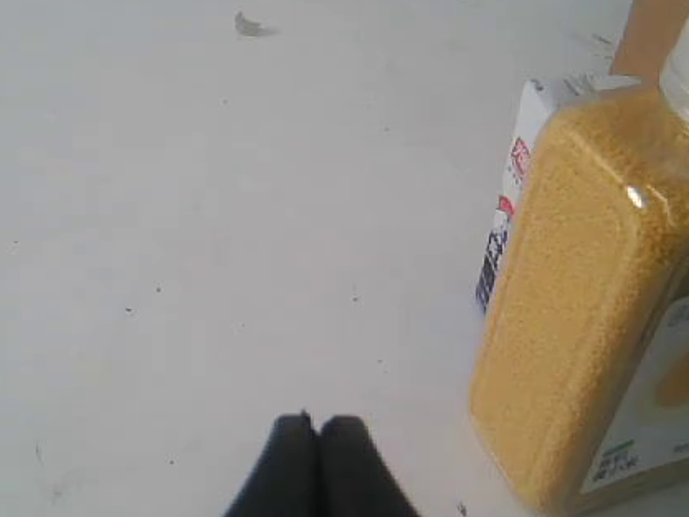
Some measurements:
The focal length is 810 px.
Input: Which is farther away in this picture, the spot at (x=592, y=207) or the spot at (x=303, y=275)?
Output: the spot at (x=303, y=275)
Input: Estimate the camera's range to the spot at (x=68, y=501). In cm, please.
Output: 25.5 cm
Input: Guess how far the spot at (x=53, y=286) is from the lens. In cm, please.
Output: 32.7 cm
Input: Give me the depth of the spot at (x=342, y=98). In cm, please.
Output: 45.4 cm
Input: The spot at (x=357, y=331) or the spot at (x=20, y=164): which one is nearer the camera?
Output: the spot at (x=357, y=331)
